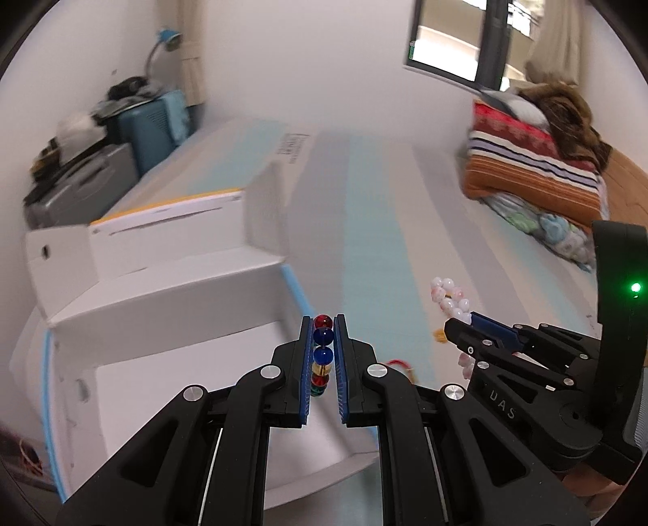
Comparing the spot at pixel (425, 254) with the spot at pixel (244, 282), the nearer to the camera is the spot at pixel (244, 282).
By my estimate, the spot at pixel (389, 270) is 0.478 meters from the camera.
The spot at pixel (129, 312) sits 0.220 meters from the camera.
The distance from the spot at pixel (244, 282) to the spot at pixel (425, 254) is 0.416 meters.
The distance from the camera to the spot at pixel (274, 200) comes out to 0.283 meters.
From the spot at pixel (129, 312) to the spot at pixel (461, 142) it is 1.435 meters.
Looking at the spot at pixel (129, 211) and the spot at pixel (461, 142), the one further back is the spot at pixel (461, 142).
